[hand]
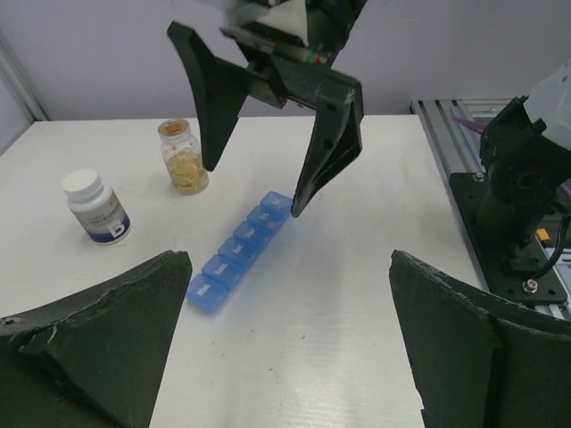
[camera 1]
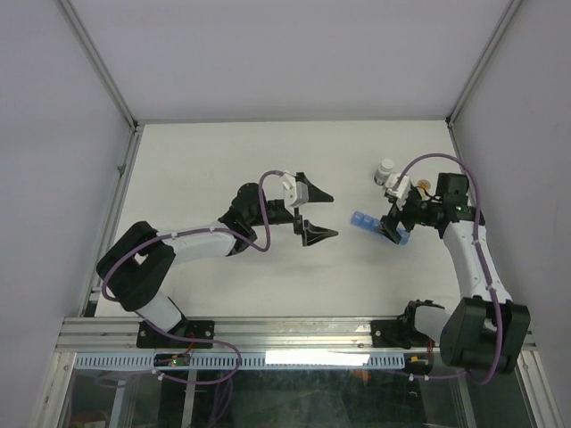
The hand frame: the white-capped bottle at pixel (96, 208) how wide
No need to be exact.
2 inches
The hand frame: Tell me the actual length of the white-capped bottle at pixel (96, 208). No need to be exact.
4 inches
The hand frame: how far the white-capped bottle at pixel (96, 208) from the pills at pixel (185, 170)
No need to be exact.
5 inches
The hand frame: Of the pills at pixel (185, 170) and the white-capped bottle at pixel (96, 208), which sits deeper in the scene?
the pills
